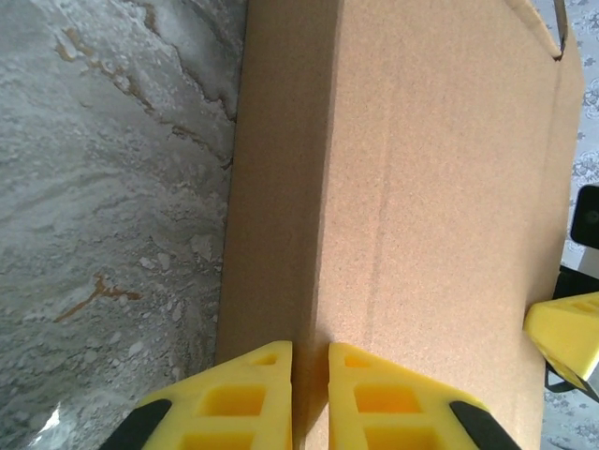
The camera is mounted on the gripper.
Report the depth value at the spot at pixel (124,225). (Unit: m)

Somewhere near 0.091 m.

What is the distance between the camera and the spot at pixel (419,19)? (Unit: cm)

The depth is 12.3 cm.

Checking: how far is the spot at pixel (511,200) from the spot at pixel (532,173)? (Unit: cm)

Roughly 2.7 cm.

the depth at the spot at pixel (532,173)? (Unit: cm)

Close to 19.5 cm.

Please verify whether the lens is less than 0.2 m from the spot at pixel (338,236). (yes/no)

yes

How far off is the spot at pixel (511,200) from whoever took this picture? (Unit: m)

Maybe 0.182 m.

